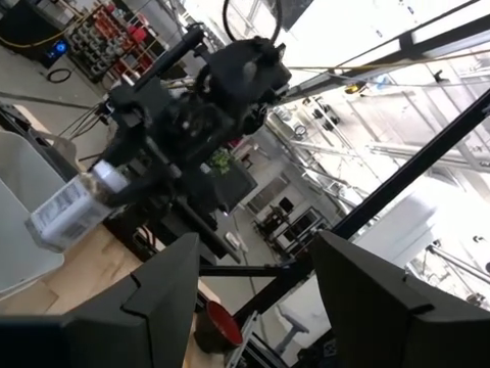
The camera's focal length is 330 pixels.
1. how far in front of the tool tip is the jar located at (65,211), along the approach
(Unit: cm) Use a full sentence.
Ignoring sideways offset, the jar located at (65,211) is ahead of the fingertips along the gripper's pointing direction by 22.6 centimeters.
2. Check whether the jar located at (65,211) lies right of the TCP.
no
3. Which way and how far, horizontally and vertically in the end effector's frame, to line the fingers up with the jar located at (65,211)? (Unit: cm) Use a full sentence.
The sideways and vertical offset from the gripper's axis to the jar located at (65,211) is 18.5 centimeters to the left and 8.9 centimeters down.
